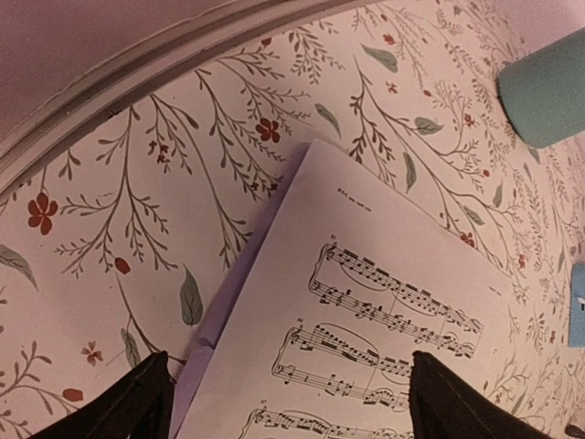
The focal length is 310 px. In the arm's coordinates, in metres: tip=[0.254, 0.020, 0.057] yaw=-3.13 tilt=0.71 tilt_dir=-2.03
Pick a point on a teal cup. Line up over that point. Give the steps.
Teal cup: pixel (541, 86)
Going straight down, the gripper lands at: (251, 340)
Error right in the picture ≈ 0.248 m
Error up in the picture ≈ 0.189 m
Picture right, in the arm's axes = (cos(yaw), sin(yaw)) = (cos(-3.13), sin(-3.13)) = (-1.000, -0.012)
Picture up, in the arm's axes = (-sin(yaw), cos(yaw)) = (0.012, -1.000)
Move = error right × picture right + error up × picture up = 0.248 × (-1.000, -0.012) + 0.189 × (0.012, -1.000) = (-0.246, -0.192) m
New position = tip + move = (0.254, 0.020) + (-0.246, -0.192) = (0.008, -0.172) m
Length of the move = √((-0.246)² + (-0.192)²) = 0.312 m
Lined up before moving (within 0.02 m)? 0.312 ≥ 0.02, so no
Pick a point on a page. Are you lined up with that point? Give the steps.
Page: pixel (358, 283)
Going straight down, the gripper lands at: (251, 340)
Error right in the picture ≈ 0.060 m
Error up in the picture ≈ 0.027 m
Picture right, in the arm's axes = (cos(yaw), sin(yaw)) = (cos(-3.13), sin(-3.13)) = (-1.000, -0.012)
Picture up, in the arm's axes = (-sin(yaw), cos(yaw)) = (0.012, -1.000)
Move = error right × picture right + error up × picture up = 0.060 × (-1.000, -0.012) + 0.027 × (0.012, -1.000) = (-0.060, -0.028) m
New position = tip + move = (0.254, 0.020) + (-0.060, -0.028) = (0.194, -0.008) m
Length of the move = √((-0.060)² + (-0.028)²) = 0.066 m
Lined up (within 0.02 m)? 0.066 ≥ 0.02, so no
